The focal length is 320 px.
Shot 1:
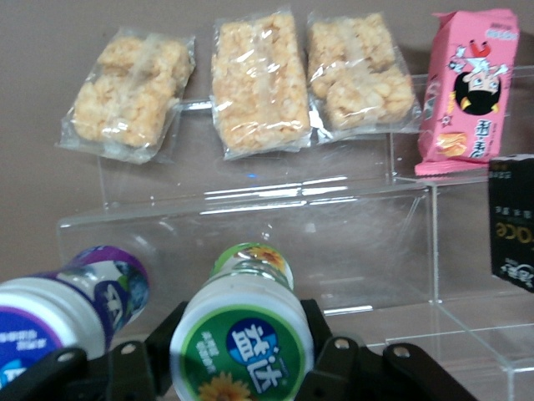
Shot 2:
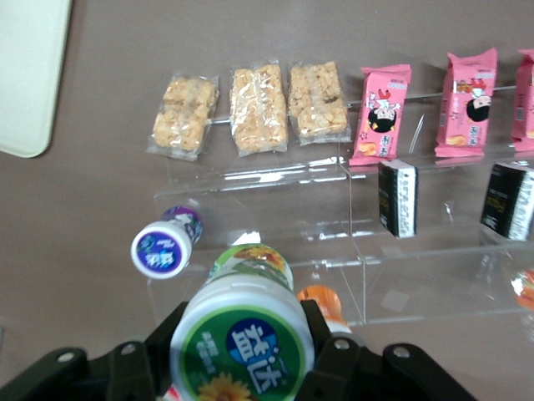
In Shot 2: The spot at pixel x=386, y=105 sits 14.9 inches from the camera.
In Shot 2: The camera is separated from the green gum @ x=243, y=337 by 4.6 inches.
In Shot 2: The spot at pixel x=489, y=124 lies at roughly 17.3 inches from the camera.
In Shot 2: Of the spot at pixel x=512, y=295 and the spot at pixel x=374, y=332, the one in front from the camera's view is the spot at pixel x=512, y=295.
